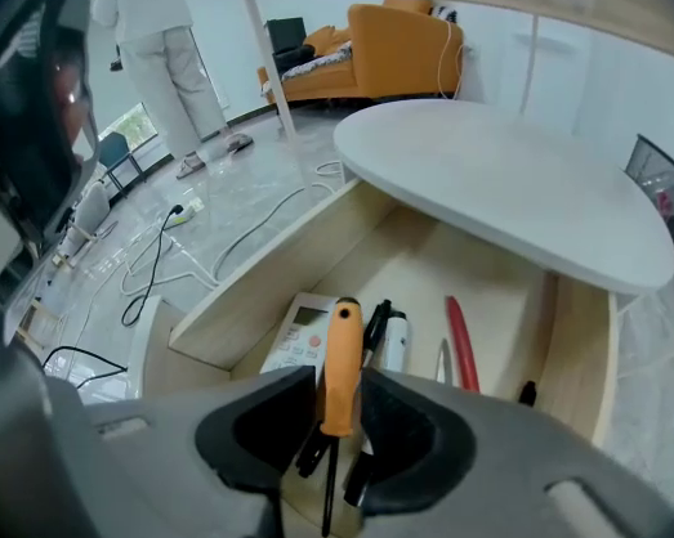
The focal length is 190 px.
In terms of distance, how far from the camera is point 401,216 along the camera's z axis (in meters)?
0.25

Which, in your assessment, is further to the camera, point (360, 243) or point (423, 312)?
point (360, 243)

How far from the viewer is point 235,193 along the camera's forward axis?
631 mm

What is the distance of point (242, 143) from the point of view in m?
1.18

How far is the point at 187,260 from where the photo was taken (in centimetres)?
44.6

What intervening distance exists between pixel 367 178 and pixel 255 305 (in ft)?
0.43

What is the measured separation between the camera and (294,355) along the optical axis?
0.15 metres

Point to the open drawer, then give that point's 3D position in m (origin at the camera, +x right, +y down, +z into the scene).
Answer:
[254, 294], at (-0.066, 0.020, 0.147)

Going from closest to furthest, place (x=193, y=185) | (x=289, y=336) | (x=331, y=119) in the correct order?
1. (x=289, y=336)
2. (x=193, y=185)
3. (x=331, y=119)

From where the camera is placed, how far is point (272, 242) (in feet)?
0.48

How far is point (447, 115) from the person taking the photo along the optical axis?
219 millimetres

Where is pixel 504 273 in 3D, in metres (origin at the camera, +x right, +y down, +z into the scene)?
(0.182, 0.005, 0.172)

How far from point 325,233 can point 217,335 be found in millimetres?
127

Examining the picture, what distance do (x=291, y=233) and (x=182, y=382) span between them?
142 millimetres

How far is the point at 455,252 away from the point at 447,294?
0.06m

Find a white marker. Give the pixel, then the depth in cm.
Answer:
[397, 337], 13.8 cm

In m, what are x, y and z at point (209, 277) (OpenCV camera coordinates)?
(-0.281, 0.018, 0.385)

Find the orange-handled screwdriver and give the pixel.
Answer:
(342, 339)

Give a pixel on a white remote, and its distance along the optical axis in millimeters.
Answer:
[304,330], 160 millimeters

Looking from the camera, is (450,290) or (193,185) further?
(193,185)

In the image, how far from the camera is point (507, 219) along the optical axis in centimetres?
7.8
